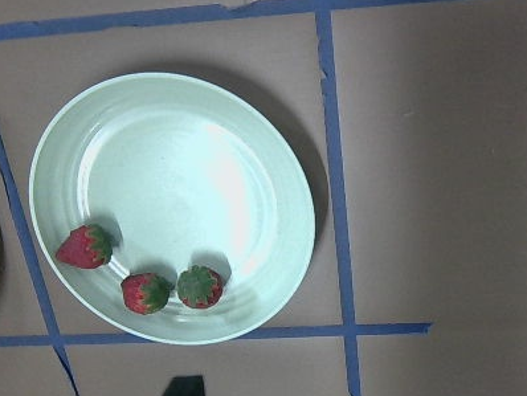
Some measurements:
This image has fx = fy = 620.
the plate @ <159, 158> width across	193 mm
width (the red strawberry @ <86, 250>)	31 mm
